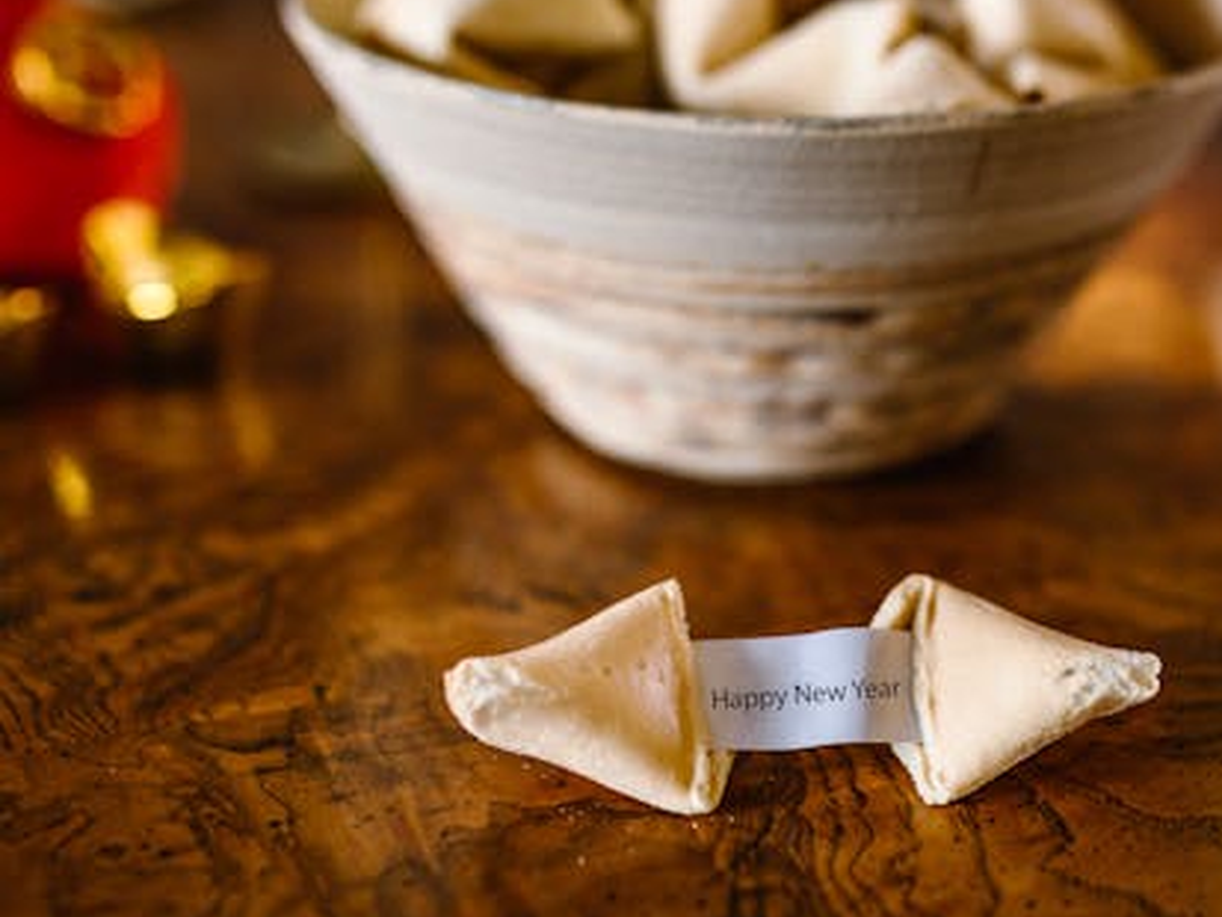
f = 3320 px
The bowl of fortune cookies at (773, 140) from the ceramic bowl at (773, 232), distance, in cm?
About 2.0 cm.

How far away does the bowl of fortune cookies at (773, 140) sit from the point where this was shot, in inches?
About 21.4 in.

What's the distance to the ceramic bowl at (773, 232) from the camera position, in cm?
About 55.7 cm.

